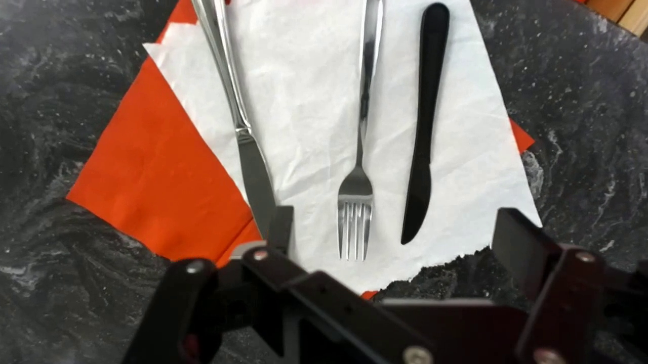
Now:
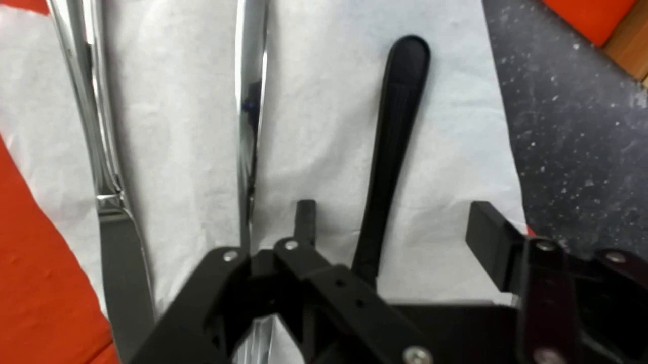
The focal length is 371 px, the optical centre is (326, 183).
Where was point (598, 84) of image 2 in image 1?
[568, 17]
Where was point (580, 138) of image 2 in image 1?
[556, 58]
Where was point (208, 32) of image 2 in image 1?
[292, 19]
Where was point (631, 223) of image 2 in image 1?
[600, 117]
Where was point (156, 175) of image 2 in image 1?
[268, 114]
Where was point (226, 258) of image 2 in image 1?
on the gripper
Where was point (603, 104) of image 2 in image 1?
[573, 34]
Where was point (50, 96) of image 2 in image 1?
[203, 72]
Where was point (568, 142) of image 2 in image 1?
[547, 63]
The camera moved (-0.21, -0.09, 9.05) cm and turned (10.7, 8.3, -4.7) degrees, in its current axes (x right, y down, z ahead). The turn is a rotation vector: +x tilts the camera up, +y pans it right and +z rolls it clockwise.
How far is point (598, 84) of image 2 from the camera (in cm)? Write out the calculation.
Same point in image 1: (568, 17)
Lens distortion: small
Without the rotation = (568, 17) rotated by (-10.7, -8.3, 4.7) degrees = (495, 119)
Disparity in x = 495 − 598 = -103 px
Pixels from centre = 495 − 326 = 169 px
Depth = (focal length × move right − pixels from centre × move ahead) / disparity = (371 × (-0.21) − 169 × 9.05) / (-103) = (-77.91 − 1529.45) / (-103) = -1607.36 / (-103) = 15.6 cm
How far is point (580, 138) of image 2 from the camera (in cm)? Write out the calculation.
Same point in image 1: (556, 58)
Lens distortion: small
Without the rotation = (556, 58) rotated by (-10.7, -8.3, 4.7) degrees = (486, 152)
Disparity in x = 486 − 580 = -94 px
Pixels from centre = 486 − 326 = 160 px
Depth = (focal length × move right − pixels from centre × move ahead) / disparity = (371 × (-0.21) − 160 × 9.05) / (-94) = (-77.91 − 1448) / (-94) = -1525.91 / (-94) = 16.2 cm
